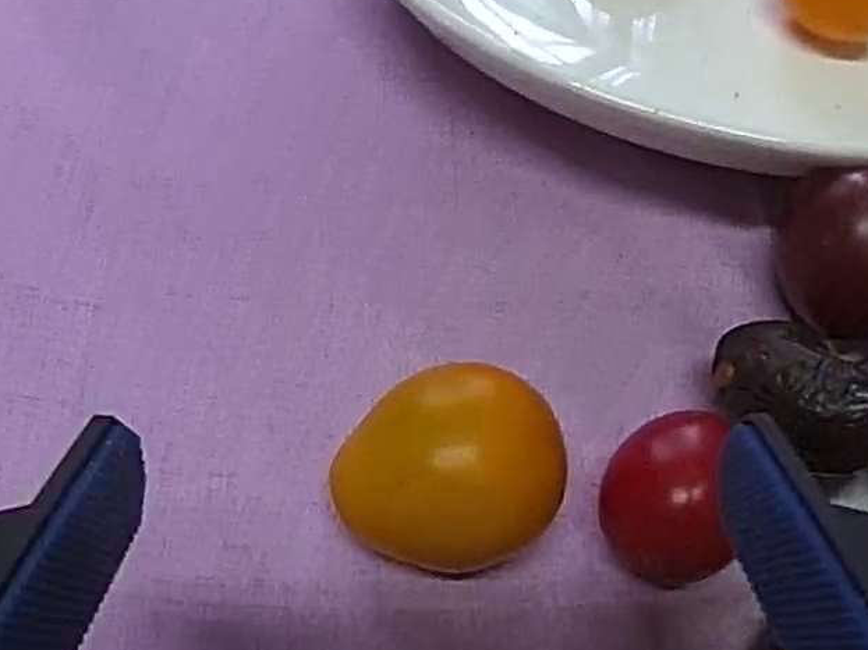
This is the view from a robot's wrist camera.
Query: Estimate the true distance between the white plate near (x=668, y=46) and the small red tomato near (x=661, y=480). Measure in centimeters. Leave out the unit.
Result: 14.2
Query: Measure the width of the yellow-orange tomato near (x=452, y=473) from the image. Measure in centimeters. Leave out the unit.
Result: 3.7
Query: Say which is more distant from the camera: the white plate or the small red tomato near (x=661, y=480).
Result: white plate
